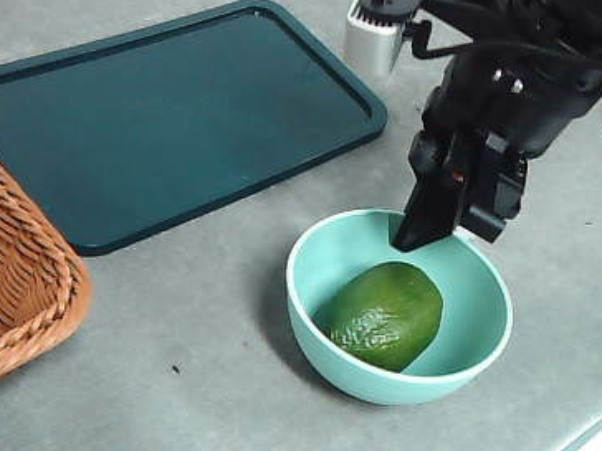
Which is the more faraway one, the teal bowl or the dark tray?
dark tray
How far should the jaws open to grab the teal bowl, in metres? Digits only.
0.119
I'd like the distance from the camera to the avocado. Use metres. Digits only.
0.385
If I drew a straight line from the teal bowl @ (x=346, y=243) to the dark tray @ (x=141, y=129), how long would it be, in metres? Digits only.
0.171
